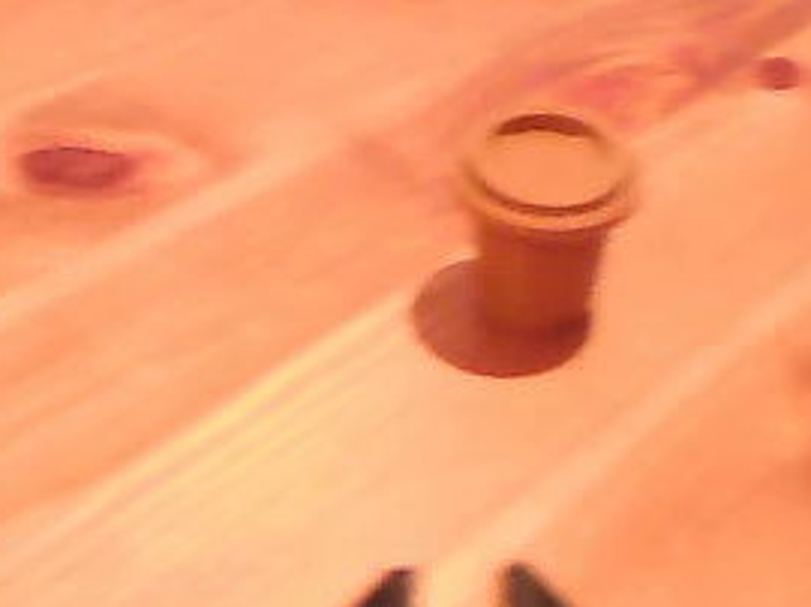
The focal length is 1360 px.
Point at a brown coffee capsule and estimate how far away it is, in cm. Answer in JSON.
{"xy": [548, 178], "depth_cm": 21.0}
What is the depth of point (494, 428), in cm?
21.0
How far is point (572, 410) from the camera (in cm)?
21.3
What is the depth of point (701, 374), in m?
0.22
